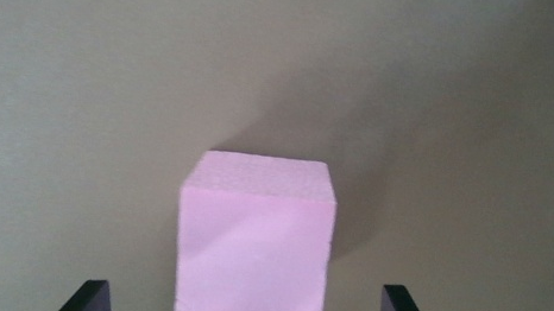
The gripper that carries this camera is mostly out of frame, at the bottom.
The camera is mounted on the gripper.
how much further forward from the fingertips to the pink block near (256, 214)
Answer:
Around 1.3 centimetres to go.
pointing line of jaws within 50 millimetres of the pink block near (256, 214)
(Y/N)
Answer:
Y
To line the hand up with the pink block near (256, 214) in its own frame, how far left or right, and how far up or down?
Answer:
Move the gripper 0.3 centimetres to the right and 3.1 centimetres up.
